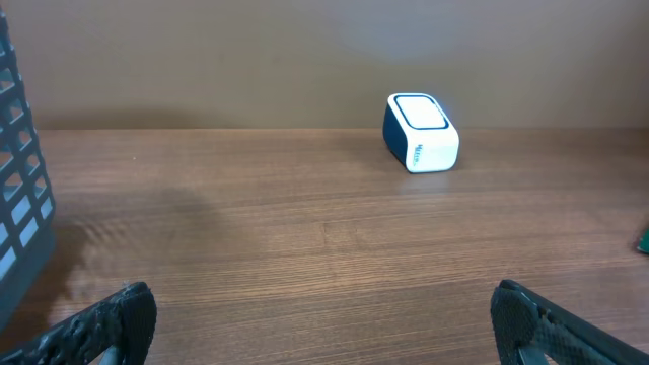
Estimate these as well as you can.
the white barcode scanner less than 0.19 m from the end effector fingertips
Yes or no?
no

